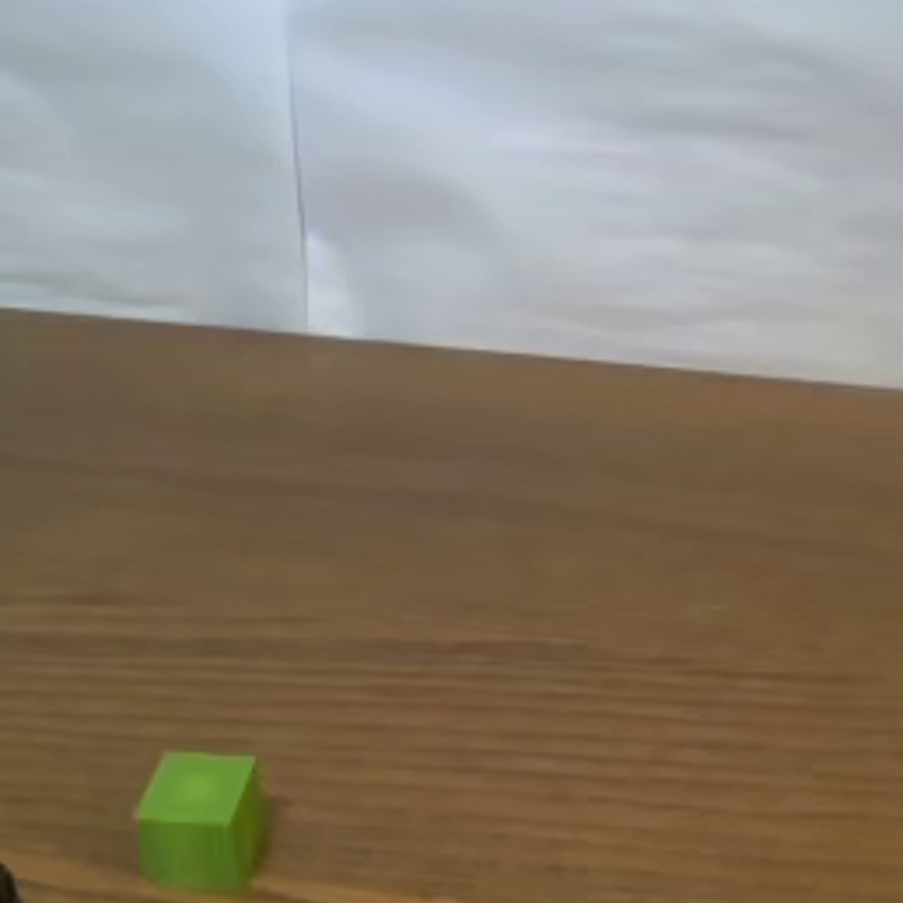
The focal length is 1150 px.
So how far away from us is the green cube in this picture? (in inches) Reply in plain English.
The green cube appears at a camera distance of 12 inches.
Could you tell me whether the green cube would fit into a gap 2.8 inches wide?
yes
